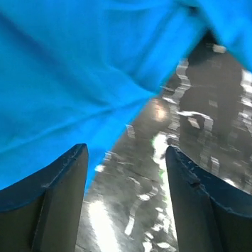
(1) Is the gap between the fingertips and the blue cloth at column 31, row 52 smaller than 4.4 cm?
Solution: No.
